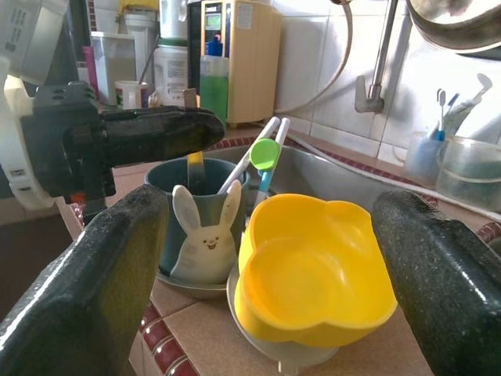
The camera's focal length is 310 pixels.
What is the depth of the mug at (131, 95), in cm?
72.0
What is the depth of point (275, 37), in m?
0.759
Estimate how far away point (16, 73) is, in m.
0.148
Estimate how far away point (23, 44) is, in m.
0.146
